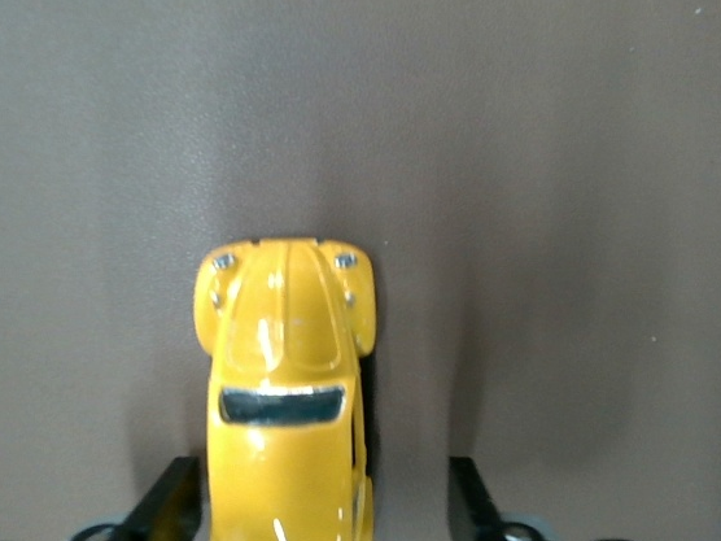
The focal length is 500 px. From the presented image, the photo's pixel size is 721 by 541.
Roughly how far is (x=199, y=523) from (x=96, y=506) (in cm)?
3.2

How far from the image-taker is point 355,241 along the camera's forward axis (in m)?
0.144

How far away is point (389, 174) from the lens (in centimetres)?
14.2

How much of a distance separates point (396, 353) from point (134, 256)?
8.0cm

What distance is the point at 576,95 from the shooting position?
5.64 inches

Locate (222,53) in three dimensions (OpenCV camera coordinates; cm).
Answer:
(-3.7, -5.9, 13.7)

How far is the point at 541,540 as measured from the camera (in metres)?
0.106

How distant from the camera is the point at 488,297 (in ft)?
0.488

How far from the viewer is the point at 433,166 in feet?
0.469

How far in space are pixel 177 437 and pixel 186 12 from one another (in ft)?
0.395

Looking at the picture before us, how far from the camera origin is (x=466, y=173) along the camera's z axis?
5.66 inches

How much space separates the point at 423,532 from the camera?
0.156m

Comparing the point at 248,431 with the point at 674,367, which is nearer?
the point at 248,431

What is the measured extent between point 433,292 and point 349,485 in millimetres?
58

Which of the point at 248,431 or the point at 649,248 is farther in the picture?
the point at 649,248

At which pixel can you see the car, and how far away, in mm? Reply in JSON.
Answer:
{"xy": [285, 408], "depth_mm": 119}

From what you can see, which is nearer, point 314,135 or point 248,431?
point 248,431

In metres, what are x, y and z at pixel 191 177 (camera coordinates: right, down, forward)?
(-0.047, -0.026, 0.140)
